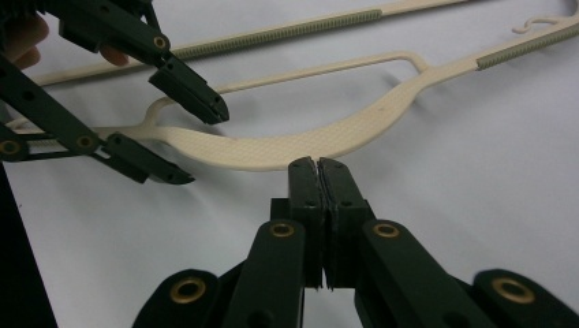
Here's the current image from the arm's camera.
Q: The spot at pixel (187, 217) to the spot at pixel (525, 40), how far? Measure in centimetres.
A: 22.0
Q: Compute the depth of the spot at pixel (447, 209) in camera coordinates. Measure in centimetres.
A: 14.8
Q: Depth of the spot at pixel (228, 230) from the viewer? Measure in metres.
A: 0.154
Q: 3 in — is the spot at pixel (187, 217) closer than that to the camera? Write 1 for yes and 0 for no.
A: 0
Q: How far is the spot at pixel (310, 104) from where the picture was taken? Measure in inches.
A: 7.2
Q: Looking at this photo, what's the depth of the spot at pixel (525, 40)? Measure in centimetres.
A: 17.5
